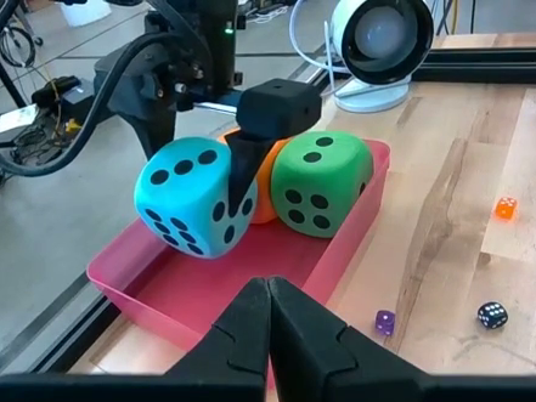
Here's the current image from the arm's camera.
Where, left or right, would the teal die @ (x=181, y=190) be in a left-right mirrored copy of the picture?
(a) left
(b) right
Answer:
b
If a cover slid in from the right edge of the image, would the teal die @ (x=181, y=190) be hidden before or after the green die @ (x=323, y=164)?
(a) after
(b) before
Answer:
a
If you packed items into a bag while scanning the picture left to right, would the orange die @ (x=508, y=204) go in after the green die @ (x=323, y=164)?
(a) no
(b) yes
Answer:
b
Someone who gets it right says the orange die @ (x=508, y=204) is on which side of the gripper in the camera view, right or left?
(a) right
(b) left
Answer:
a
